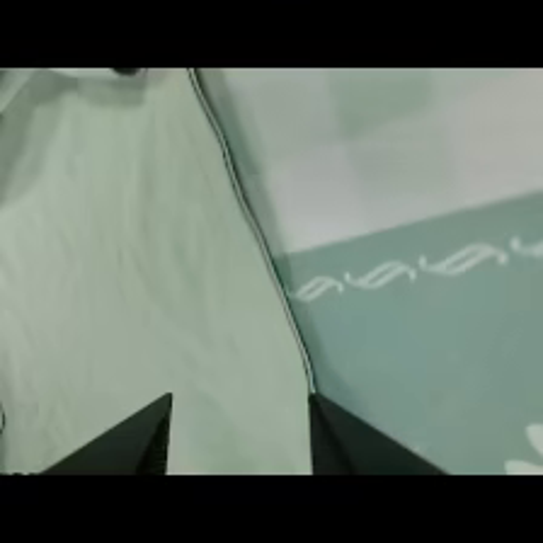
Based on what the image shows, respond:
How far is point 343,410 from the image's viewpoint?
0.178m

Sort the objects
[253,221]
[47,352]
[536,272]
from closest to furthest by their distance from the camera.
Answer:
[536,272] → [253,221] → [47,352]

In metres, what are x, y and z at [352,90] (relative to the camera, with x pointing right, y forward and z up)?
(0.047, 0.224, 0.085)

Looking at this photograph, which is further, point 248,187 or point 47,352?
point 47,352

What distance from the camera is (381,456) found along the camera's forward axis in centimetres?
14.1

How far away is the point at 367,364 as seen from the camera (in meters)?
0.260

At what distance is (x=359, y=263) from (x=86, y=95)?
0.194m

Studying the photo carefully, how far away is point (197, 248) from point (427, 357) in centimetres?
13.6

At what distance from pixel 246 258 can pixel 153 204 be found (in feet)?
0.229

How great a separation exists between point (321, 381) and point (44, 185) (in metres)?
0.235

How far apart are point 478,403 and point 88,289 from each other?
0.867 ft

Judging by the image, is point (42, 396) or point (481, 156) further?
point (42, 396)

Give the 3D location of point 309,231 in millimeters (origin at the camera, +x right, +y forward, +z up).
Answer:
(34, 258, 33)

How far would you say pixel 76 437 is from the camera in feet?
1.554

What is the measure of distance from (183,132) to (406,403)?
0.174 m

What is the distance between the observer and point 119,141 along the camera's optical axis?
1.052 ft

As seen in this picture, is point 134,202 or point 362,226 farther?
point 134,202

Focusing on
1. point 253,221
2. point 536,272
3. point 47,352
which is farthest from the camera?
point 47,352

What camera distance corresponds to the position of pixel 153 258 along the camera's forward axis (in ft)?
1.098

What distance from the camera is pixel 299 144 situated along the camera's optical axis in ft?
0.811

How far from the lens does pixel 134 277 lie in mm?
353

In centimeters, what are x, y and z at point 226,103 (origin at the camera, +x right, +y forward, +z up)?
(-0.4, 26.6, 9.5)

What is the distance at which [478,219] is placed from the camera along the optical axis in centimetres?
20.8
